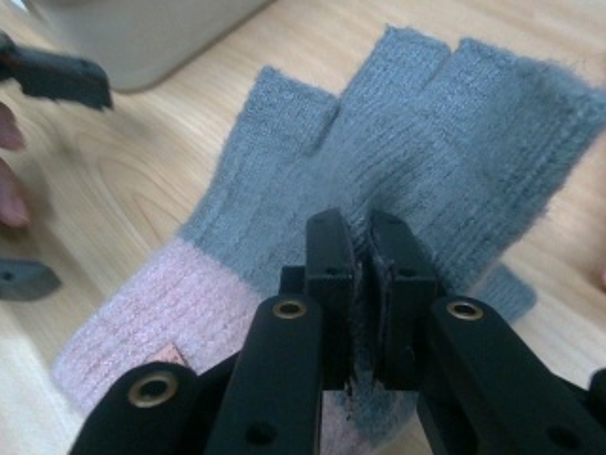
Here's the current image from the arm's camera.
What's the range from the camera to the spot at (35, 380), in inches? around 7.7 inches
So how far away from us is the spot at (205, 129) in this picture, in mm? around 260 millimeters
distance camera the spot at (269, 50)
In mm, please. around 290 millimeters
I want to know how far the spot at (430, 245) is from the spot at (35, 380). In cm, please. around 20.0 centimeters
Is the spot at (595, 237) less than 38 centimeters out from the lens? yes
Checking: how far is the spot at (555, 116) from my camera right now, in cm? around 7.9 centimeters
